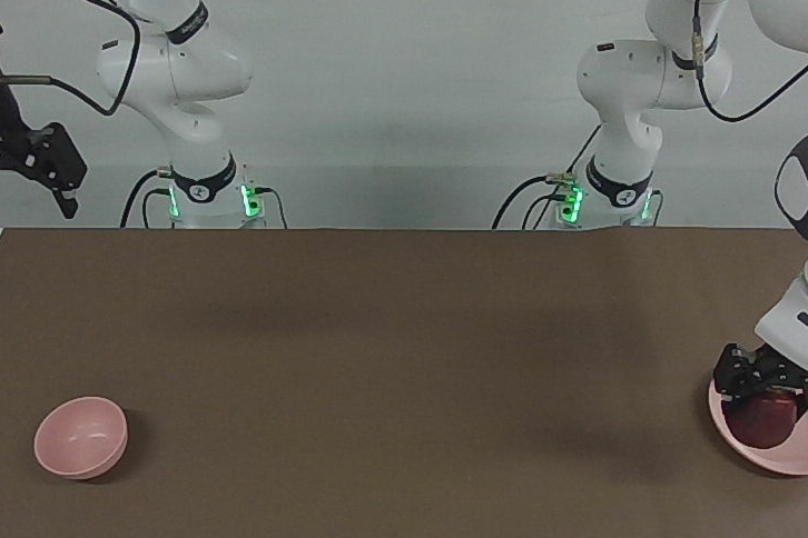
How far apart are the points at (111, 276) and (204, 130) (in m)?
0.306
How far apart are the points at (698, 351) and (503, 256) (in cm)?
35.8
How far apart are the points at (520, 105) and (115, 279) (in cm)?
113.0
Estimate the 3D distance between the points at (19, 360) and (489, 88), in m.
1.261
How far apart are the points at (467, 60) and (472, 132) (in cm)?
21.3
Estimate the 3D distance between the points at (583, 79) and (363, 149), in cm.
84.5
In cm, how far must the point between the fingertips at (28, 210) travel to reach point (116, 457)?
36.8
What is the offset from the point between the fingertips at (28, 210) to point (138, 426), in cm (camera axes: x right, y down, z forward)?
0.8, 25.4, 28.1
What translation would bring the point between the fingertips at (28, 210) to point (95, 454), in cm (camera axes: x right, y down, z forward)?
-4.1, 29.0, 24.8
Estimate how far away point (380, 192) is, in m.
2.000
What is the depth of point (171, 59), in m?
1.096
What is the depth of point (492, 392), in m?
1.041
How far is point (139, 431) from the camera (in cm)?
98.6
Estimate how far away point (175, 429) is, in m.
0.992
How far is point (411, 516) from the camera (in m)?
0.919
